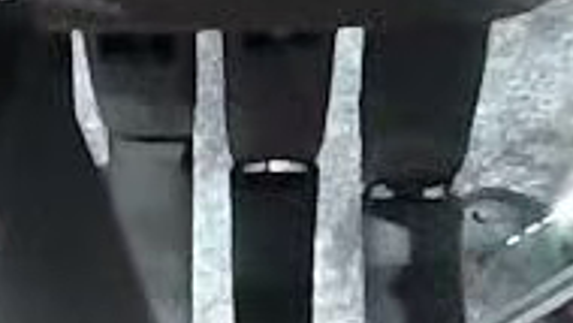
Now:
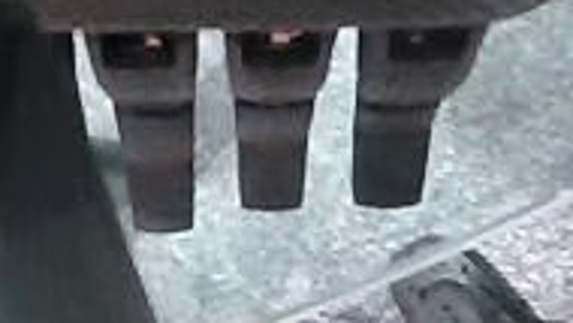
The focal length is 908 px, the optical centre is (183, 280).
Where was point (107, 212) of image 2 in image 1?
on the gripper
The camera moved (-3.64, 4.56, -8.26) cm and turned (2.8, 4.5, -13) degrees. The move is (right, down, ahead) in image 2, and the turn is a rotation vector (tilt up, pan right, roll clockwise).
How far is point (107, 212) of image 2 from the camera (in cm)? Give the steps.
Match in image 1: it moves with the camera, so can't triangulate
Depth ≈ 7.6 cm
